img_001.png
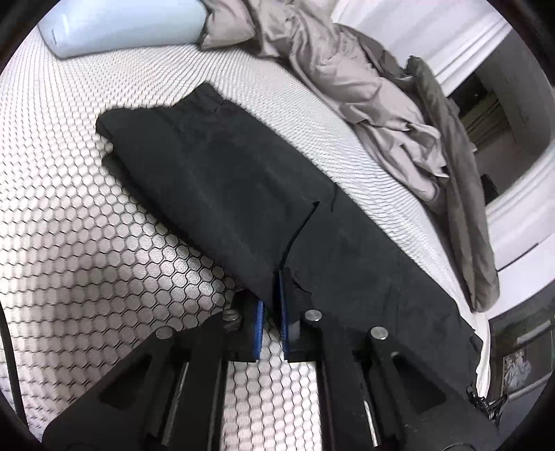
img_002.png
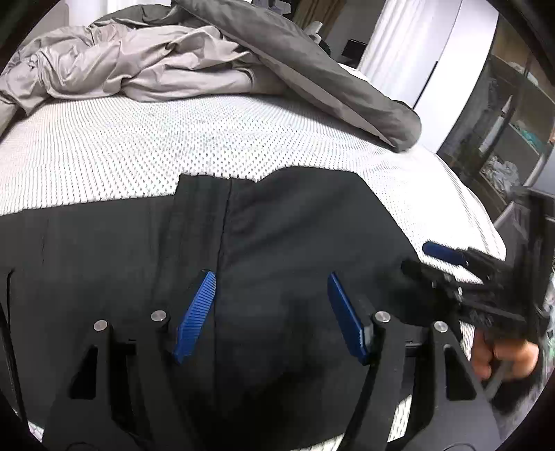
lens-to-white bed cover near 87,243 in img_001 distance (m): 0.104
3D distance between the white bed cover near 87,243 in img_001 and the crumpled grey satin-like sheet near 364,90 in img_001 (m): 0.599
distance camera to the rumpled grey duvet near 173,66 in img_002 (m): 0.371
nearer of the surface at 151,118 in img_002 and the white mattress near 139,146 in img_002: white mattress near 139,146 in img_002
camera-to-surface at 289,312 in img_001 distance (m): 0.085
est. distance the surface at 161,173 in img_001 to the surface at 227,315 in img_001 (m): 0.100
